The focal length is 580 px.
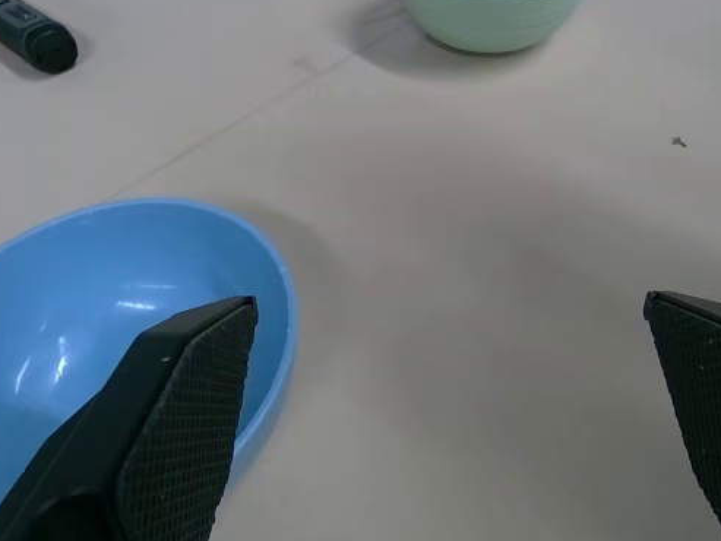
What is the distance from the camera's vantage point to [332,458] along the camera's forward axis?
0.711 ft

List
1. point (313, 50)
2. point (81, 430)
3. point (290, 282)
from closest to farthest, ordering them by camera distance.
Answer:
point (81, 430) < point (290, 282) < point (313, 50)

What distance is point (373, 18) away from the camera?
1.390 feet

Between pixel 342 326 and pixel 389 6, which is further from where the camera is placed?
pixel 389 6

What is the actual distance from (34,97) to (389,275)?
0.964 ft

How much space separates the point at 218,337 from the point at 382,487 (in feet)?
0.473

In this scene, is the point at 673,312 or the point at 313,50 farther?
the point at 313,50

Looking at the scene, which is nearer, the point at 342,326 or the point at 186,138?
the point at 342,326

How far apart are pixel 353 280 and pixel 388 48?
20.3cm

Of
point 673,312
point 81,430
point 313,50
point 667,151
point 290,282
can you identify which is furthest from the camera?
point 313,50

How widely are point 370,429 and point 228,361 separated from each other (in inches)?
5.64

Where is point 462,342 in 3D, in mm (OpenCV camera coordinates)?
(43, 31, 242)

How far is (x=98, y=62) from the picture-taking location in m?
0.422

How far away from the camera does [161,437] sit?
0.218 ft

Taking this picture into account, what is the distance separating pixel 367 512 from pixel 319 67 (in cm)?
29.2

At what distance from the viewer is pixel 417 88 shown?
1.192ft

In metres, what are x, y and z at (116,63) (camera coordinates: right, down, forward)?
(-0.172, -0.147, 0.418)

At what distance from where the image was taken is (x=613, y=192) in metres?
0.289

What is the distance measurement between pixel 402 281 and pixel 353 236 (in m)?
0.038

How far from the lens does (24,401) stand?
0.237m

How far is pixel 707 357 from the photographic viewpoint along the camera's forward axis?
0.079 m

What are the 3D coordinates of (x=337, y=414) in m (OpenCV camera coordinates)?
(-0.009, 0.056, 0.227)

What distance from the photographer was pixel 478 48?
0.366 meters
